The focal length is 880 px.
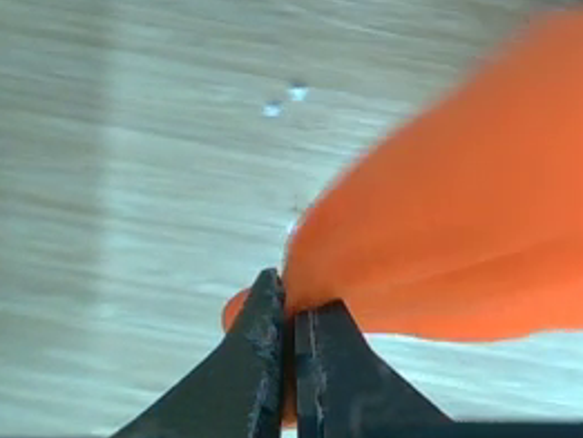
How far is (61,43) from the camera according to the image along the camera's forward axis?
1.053ft

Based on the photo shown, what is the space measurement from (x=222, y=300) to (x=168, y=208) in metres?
0.04

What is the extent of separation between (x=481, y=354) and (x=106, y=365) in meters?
0.15

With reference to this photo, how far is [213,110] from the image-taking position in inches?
12.81

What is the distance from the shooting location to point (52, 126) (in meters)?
0.33

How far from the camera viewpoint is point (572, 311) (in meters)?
0.32

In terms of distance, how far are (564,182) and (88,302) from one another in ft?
0.60

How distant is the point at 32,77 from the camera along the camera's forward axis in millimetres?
324

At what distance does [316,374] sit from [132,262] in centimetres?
24.7

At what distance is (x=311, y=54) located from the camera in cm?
32.0

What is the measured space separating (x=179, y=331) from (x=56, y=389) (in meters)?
0.06

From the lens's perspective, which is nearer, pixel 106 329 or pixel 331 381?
pixel 331 381

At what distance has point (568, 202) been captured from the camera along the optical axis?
297 millimetres

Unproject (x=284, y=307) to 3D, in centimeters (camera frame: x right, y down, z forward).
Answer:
(-0.1, 1.3, 13.3)

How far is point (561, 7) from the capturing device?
31.3cm

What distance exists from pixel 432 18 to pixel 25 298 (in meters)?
0.19

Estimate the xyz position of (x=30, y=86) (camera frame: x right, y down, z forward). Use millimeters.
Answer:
(-96, -49, 325)

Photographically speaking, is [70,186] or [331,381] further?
[70,186]

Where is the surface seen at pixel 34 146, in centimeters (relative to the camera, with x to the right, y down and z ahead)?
(-9.6, -2.7, 33.0)

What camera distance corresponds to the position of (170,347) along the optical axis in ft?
1.14
